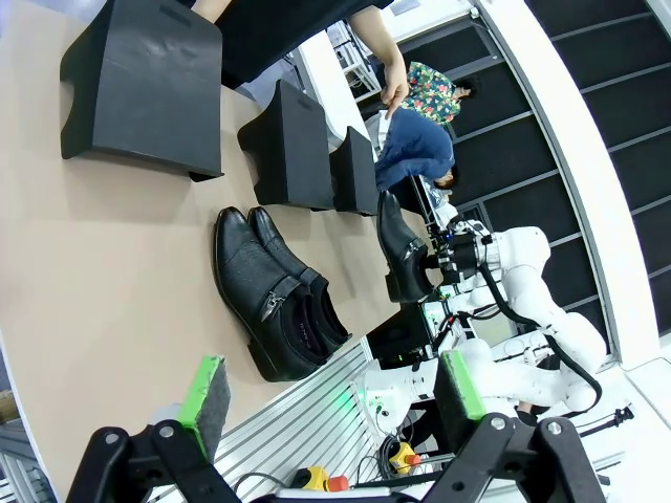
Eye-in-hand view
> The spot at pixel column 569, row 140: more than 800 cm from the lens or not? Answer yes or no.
No.
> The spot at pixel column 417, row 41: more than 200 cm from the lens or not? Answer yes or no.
Yes.
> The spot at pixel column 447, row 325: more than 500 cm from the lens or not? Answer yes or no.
No.
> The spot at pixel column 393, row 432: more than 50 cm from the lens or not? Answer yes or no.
Yes.
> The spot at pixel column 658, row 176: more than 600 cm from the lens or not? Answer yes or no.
No.
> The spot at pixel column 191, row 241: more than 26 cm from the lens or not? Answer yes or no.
Yes.
